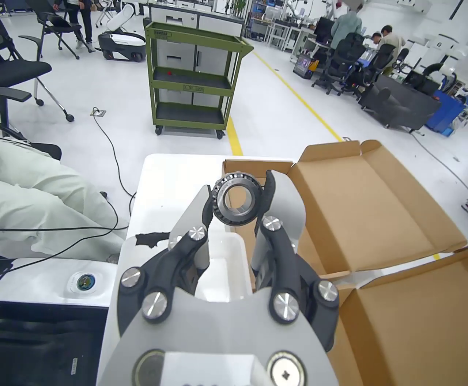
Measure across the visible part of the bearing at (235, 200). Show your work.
Real size ≈ 3.8 cm
Edge pixels: (231, 226), (240, 172)
Apparent size = √((240 - 231)² + (226 - 172)²) = 55 px
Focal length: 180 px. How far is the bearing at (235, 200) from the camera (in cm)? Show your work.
Distance = focal length × real size / apparent size = 180 × 3.8 / 55 = 12.4 cm
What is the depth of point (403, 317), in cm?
25.0
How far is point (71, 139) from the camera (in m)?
1.310
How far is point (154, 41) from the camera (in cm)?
122.5
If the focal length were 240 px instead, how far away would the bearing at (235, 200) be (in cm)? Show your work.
Distance = focal length × real size / apparent size = 240 × 3.8 / 55 = 16.6 cm
